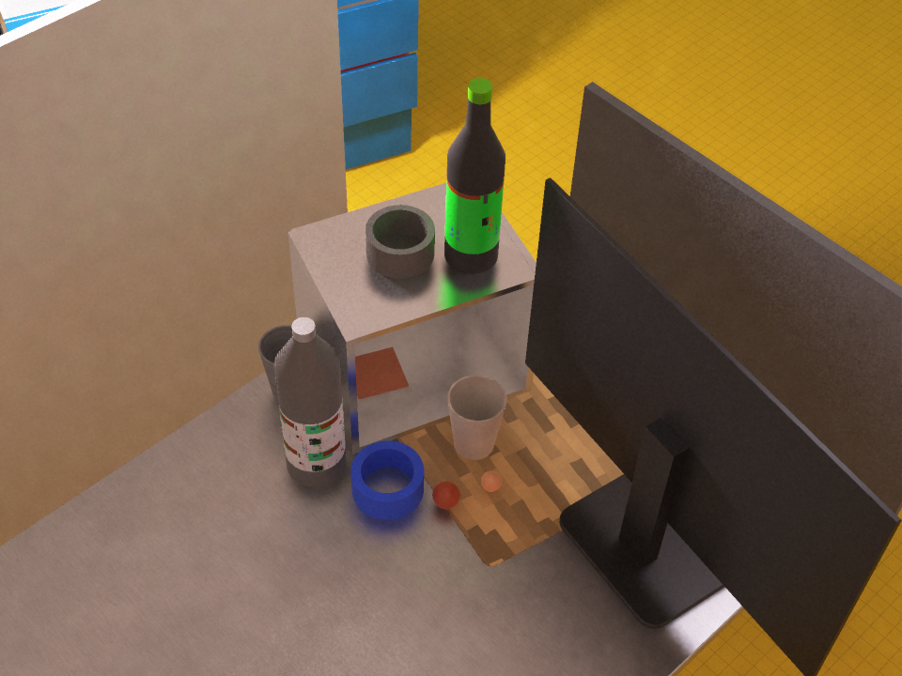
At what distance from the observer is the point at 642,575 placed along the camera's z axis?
1.80 m

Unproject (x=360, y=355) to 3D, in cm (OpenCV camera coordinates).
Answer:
(-14.1, 2.7, 203.4)

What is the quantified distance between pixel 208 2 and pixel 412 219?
1.556 ft

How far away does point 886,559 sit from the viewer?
2540 mm

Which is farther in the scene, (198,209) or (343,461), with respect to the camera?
(198,209)

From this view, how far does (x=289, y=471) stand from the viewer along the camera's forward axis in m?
1.90

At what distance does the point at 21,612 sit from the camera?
1757 mm

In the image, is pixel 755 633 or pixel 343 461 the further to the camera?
pixel 755 633

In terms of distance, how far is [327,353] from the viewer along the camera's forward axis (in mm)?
1722

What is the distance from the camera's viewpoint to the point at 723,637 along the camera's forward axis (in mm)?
2423

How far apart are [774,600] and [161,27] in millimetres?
1177

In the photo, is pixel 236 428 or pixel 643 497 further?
pixel 236 428

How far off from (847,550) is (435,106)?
2166mm

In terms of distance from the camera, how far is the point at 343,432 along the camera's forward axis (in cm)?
185.5

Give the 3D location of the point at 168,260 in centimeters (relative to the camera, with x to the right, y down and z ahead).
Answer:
(-48.5, -13.3, 224.2)

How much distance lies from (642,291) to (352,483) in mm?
542

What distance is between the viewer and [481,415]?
194.3 centimetres

